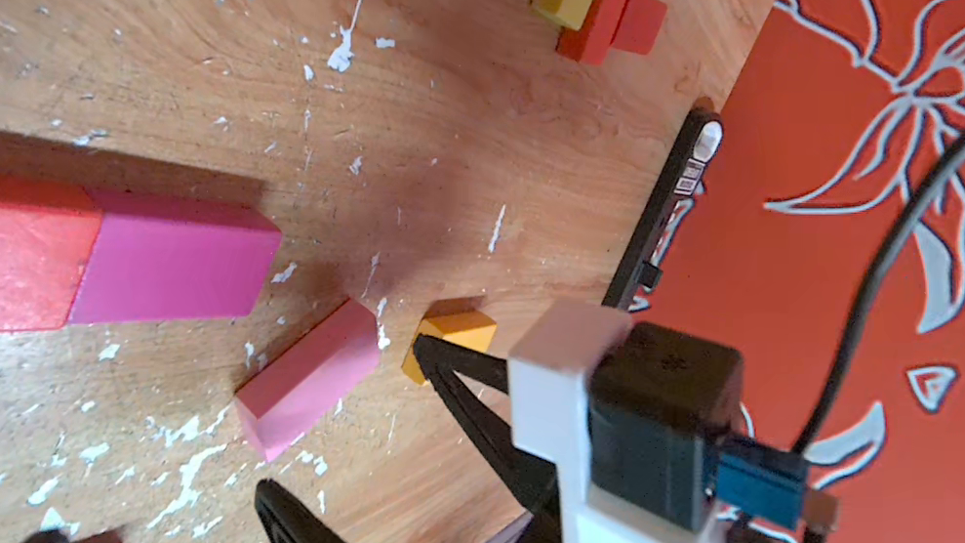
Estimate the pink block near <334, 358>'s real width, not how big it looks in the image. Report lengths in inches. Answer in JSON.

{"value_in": 1}

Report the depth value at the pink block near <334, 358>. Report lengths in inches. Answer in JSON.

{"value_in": 10}

